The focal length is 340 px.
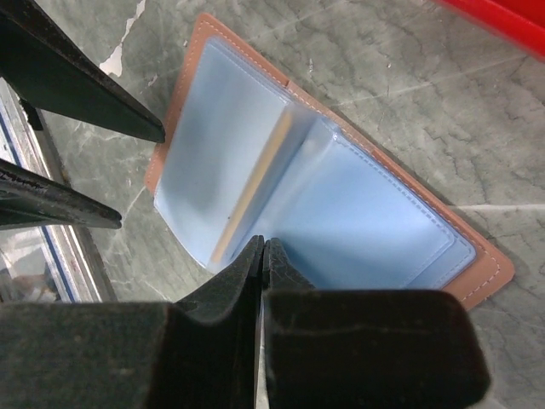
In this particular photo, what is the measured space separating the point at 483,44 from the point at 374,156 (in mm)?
46

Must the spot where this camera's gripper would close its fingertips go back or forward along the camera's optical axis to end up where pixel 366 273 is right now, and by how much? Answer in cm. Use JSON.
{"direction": "back", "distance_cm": 2.4}

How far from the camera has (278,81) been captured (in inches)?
5.46

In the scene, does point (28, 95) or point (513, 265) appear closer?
point (513, 265)

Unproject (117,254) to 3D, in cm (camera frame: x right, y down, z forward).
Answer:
(-12.7, 4.1, 26.2)

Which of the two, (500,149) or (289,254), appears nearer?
(500,149)

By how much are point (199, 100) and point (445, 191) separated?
11.5cm

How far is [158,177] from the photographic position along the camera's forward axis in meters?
0.200

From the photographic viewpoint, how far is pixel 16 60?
5.17 inches

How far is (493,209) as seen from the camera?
103mm

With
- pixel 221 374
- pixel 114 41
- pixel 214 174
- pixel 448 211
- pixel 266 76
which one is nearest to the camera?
pixel 221 374

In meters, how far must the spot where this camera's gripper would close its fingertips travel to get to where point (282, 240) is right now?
0.005

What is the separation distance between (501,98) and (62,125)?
305mm

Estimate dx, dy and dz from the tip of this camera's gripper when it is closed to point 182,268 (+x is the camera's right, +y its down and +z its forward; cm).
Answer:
(-5.8, 2.5, 6.1)

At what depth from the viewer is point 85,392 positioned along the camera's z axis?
0.029 metres

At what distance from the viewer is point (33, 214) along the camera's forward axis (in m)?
0.133

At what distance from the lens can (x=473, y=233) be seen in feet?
0.349

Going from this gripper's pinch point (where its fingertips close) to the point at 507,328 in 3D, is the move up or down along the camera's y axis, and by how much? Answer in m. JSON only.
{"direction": "down", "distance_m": 0.024}

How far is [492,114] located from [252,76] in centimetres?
8.9

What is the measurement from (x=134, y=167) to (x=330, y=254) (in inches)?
6.00

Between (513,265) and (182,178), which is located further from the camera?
(182,178)

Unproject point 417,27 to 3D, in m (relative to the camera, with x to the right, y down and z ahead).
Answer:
(0.044, -0.055, 0.105)

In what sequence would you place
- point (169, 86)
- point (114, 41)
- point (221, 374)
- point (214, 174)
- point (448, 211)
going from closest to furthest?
point (221, 374)
point (448, 211)
point (214, 174)
point (169, 86)
point (114, 41)

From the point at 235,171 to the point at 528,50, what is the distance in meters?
0.110

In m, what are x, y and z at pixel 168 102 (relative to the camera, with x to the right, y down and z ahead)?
(-0.062, -0.055, 0.186)

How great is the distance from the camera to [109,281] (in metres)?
0.287

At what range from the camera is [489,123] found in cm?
9.9
